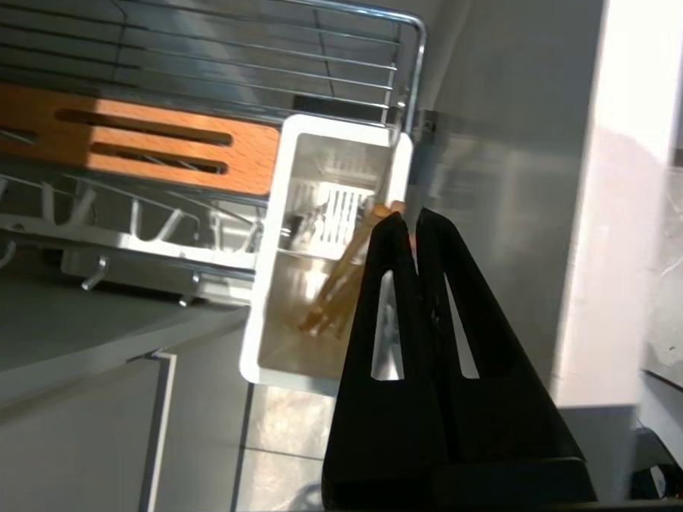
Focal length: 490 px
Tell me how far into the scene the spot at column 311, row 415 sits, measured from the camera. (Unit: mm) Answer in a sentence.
The range from the camera to the spot at column 311, row 415 is 864 millimeters.
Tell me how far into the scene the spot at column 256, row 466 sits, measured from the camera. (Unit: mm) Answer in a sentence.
The range from the camera to the spot at column 256, row 466 is 870 millimeters.
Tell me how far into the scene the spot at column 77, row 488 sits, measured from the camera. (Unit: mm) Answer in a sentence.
The range from the camera to the spot at column 77, row 488 is 334 millimeters.
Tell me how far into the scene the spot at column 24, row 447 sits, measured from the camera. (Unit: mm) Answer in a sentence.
The range from the camera to the spot at column 24, row 447 is 285 millimeters.
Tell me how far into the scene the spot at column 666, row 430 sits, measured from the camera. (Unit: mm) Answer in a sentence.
The range from the camera to the spot at column 666, row 430 is 600 millimeters.
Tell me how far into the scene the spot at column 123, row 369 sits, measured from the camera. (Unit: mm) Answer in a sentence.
The range from the camera to the spot at column 123, row 369 is 392 millimeters.
